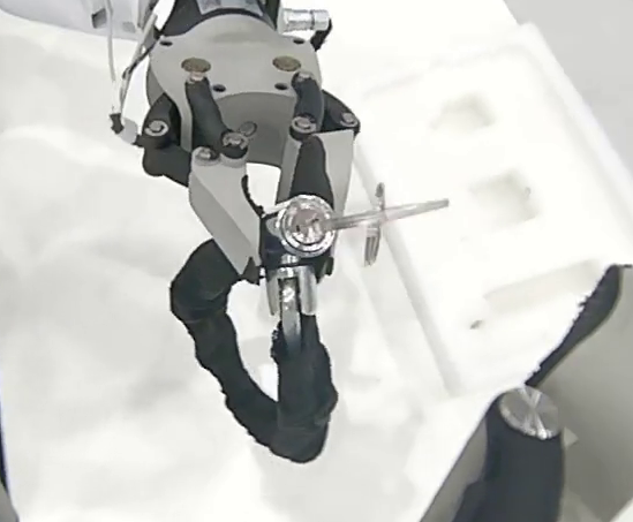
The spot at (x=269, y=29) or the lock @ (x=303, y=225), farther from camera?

the spot at (x=269, y=29)

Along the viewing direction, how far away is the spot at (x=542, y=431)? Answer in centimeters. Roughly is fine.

around 8 centimeters

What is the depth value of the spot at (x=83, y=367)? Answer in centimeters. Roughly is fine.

around 49 centimeters

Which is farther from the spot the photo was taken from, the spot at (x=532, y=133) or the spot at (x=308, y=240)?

the spot at (x=532, y=133)

